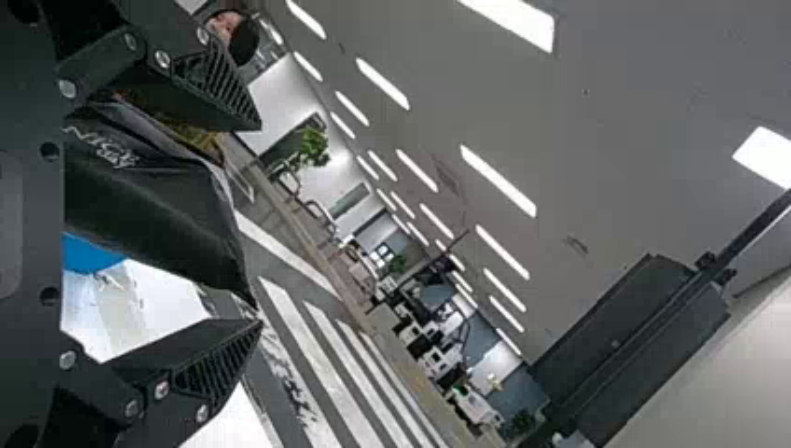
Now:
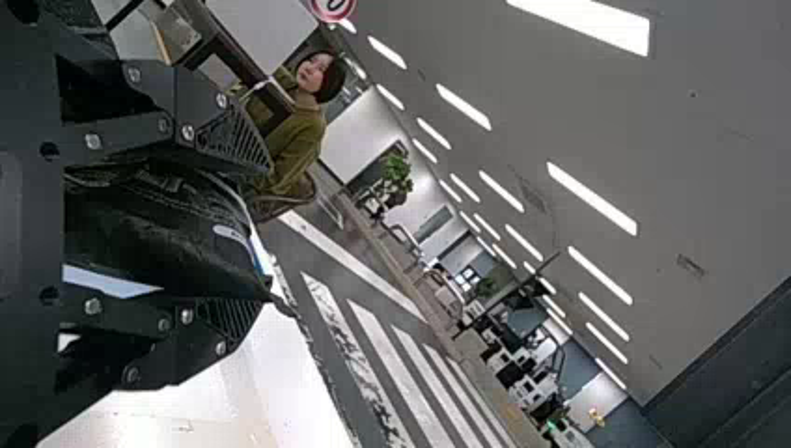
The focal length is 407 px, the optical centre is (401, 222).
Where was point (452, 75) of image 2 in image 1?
[371, 50]
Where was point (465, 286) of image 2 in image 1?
[379, 262]
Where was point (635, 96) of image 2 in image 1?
[539, 88]
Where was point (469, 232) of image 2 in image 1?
[385, 209]
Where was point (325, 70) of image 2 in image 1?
[233, 29]
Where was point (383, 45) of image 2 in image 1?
[301, 10]
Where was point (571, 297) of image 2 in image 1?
[477, 273]
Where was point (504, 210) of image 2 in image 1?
[419, 189]
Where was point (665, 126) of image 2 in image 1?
[563, 118]
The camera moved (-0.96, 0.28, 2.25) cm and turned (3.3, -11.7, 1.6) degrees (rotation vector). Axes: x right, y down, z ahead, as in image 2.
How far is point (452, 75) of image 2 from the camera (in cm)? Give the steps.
In image 1: (371, 50)
Lens distortion: small
Corrected for the turn = (371, 50) rotated by (-3.3, 11.7, -1.6) degrees = (450, 76)
Shift in x = 450 - 452 = -2 px, too small to triangulate
Estimated depth ≈ 551.8 cm
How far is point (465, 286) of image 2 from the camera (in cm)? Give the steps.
In image 1: (379, 262)
Lens distortion: small
Corrected for the turn = (379, 262) rotated by (-3.3, 11.7, -1.6) degrees = (464, 286)
Shift in x = 464 - 465 = -1 px, too small to triangulate
Estimated depth ≈ 845.6 cm
